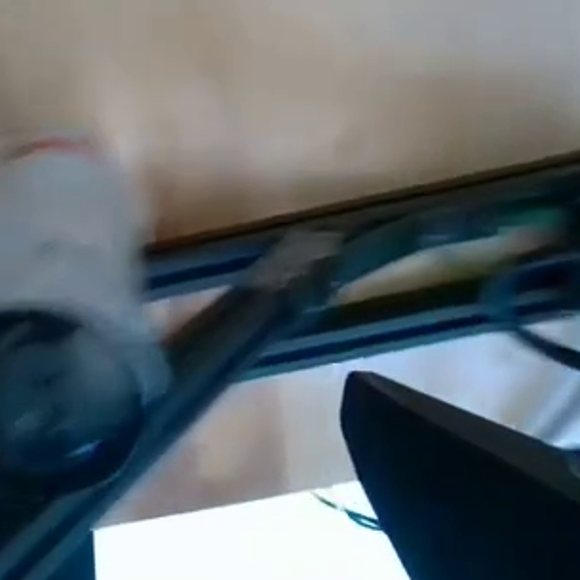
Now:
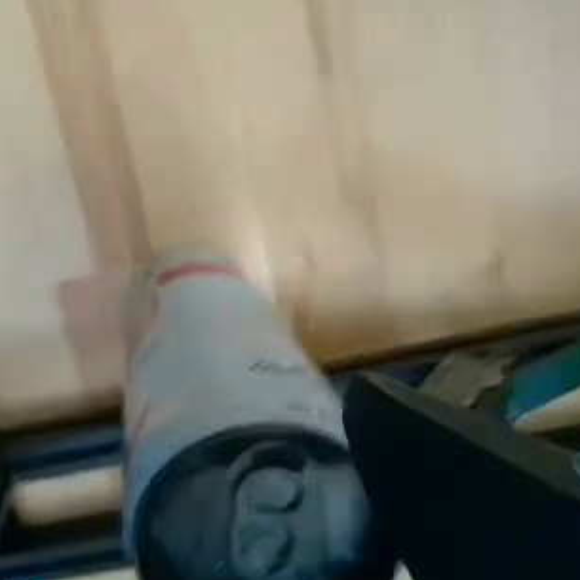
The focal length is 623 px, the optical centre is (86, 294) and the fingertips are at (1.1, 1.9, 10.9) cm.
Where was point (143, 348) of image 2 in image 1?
out of view
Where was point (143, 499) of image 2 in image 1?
out of view
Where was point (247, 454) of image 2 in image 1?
[13, 331]
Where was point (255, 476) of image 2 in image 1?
[21, 351]
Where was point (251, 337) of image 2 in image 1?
[59, 218]
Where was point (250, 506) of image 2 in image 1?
[20, 377]
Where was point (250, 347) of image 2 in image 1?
[52, 228]
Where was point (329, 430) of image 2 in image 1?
[98, 308]
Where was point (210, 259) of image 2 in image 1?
[70, 133]
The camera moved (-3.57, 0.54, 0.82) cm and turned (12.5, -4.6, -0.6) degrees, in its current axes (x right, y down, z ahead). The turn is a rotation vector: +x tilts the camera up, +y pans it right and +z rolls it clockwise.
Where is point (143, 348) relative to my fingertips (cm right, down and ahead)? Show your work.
In image 1: out of view, so can't triangulate
Estimated depth: about 18.5 cm
Right of the camera = (x - centre x) * depth / focal length = (143 - 86) * 18.5 / 623 = 1.7 cm
Down from the camera = (y - centre y) * depth / focal length = (348 - 294) * 18.5 / 623 = 1.6 cm
Offset = (right, down, depth) - fingertips = (1.7, 1.6, 18.5) - (1.1, 1.9, 10.9) = (0.6, -0.3, 7.6) cm
Between the fingers? no
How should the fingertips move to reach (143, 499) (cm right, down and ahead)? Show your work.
In image 1: out of view, so can't triangulate
Estimated depth: about 12.5 cm
Right of the camera = (x - centre x) * depth / focal length = (143 - 86) * 12.5 / 623 = 1.1 cm
Down from the camera = (y - centre y) * depth / focal length = (499 - 294) * 12.5 / 623 = 4.1 cm
Offset = (right, down, depth) - fingertips = (1.1, 4.1, 12.5) - (1.1, 1.9, 10.9) = (0.0, 2.2, 1.6) cm
Between the fingers? no
